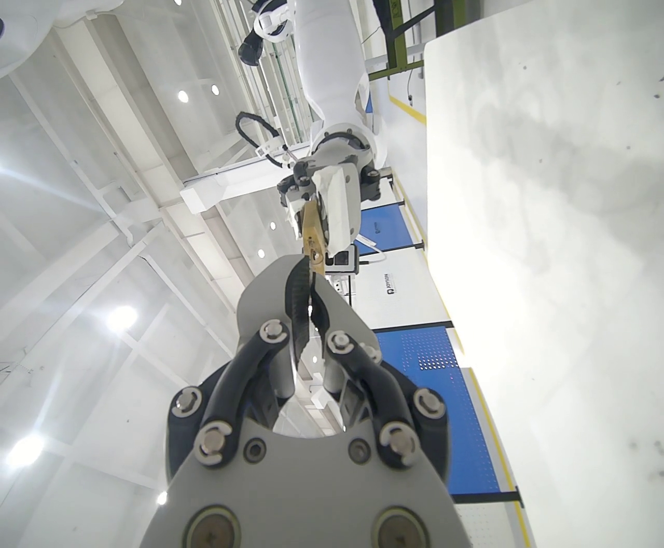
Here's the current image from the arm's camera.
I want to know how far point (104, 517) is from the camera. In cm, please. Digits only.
193
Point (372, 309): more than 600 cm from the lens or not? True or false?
false
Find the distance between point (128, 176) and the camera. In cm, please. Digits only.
281
